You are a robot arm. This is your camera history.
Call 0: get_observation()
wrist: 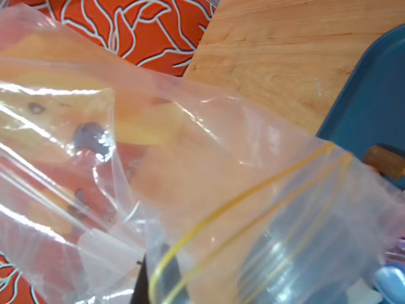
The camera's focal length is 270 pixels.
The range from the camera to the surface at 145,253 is 92 mm.
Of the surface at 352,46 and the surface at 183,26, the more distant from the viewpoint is the surface at 183,26.
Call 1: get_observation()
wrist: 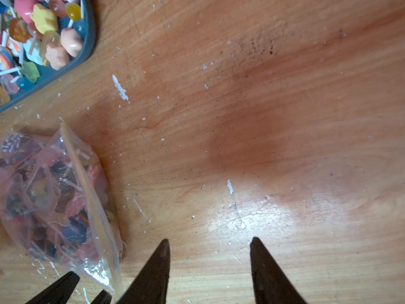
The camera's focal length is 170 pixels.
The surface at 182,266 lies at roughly 181 mm from the camera.
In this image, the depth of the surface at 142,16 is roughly 156 mm.
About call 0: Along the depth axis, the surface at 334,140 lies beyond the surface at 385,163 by 43 mm.
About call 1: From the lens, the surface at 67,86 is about 205 mm away.
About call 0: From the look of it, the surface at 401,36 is 240 mm from the camera.
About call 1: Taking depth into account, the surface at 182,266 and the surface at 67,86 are 225 mm apart.
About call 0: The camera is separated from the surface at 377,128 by 235 mm.
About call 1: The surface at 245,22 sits 125 mm from the camera.
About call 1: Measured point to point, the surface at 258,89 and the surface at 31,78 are 257 mm apart.
